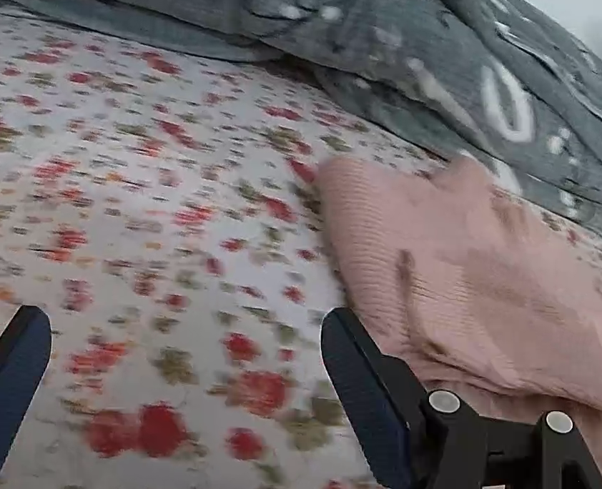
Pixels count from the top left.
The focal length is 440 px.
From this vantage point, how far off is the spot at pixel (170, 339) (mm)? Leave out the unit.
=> 154
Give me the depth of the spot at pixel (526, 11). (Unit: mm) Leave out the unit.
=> 605
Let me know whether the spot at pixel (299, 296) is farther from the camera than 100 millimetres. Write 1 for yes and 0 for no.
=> 1
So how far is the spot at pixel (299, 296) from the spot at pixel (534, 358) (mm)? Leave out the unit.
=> 137
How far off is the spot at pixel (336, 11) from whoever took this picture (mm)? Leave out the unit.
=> 345
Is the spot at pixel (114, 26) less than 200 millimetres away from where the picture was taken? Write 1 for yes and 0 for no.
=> 0
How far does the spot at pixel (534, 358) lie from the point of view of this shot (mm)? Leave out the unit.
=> 212
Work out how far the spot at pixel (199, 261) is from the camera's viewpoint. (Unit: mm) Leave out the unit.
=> 189
